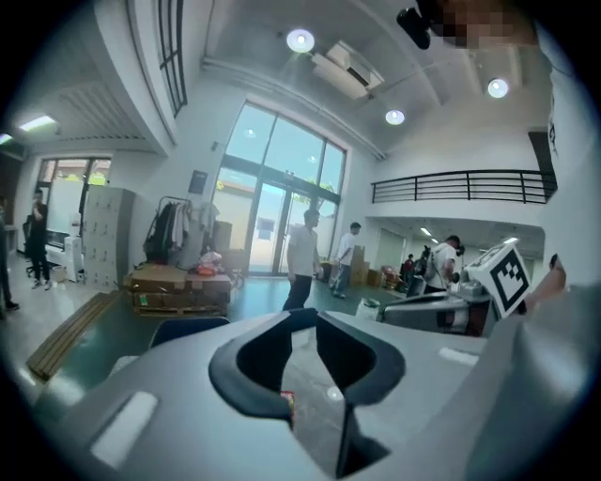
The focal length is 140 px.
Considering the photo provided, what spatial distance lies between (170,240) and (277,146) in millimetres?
3063

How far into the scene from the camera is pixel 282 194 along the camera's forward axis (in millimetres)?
3359

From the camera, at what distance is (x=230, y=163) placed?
2.587m

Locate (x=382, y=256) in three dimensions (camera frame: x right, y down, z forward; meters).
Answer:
(3.364, 0.535, 5.511)

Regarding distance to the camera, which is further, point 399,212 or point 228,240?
point 399,212

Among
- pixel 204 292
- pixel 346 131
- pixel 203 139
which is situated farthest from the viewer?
pixel 346 131

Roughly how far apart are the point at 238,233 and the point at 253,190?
1.018 m

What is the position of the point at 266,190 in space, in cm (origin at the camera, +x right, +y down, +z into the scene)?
(-85.2, -124.2, 314.6)

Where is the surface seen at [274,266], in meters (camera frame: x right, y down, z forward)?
(-0.701, 0.577, 3.483)

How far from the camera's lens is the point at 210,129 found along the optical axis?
208.2 cm

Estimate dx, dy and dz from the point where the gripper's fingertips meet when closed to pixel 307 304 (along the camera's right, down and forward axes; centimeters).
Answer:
(8.0, 107.2, 236.0)

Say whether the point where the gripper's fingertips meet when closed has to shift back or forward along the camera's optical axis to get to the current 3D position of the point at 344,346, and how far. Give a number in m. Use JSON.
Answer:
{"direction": "back", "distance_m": 0.038}

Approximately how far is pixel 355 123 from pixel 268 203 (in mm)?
3832

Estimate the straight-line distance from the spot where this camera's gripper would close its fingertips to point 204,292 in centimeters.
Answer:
186.5

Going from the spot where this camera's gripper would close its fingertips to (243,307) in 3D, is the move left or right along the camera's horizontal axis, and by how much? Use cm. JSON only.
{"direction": "left", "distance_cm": 88.6}

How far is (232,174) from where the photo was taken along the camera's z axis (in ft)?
8.804

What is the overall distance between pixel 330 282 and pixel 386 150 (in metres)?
4.869

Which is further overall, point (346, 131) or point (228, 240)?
point (346, 131)

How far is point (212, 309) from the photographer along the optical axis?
4.990 feet

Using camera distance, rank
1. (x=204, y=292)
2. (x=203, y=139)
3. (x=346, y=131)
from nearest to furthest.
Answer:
(x=204, y=292), (x=203, y=139), (x=346, y=131)

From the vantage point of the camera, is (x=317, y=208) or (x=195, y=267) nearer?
(x=195, y=267)

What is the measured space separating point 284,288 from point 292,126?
413.5 cm

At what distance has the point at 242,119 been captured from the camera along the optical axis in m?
2.529

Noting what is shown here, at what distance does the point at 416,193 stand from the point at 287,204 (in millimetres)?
3601

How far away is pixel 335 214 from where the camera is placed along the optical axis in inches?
166.59

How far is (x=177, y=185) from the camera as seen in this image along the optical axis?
1953 millimetres

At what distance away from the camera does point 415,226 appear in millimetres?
4192
